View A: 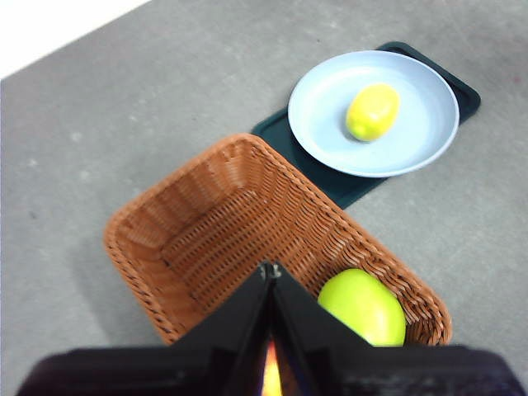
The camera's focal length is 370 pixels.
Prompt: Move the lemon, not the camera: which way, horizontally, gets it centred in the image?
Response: Left

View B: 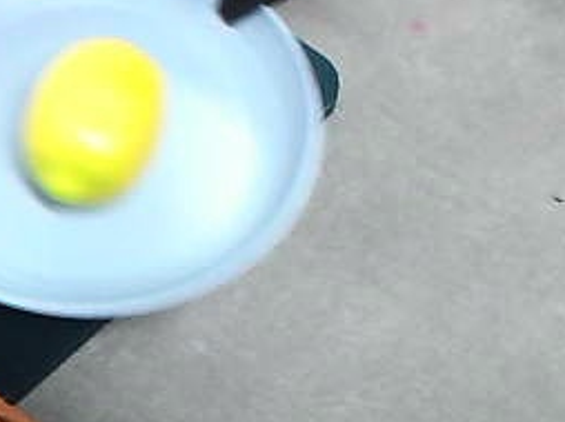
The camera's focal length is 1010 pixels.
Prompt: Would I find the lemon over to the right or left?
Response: Left

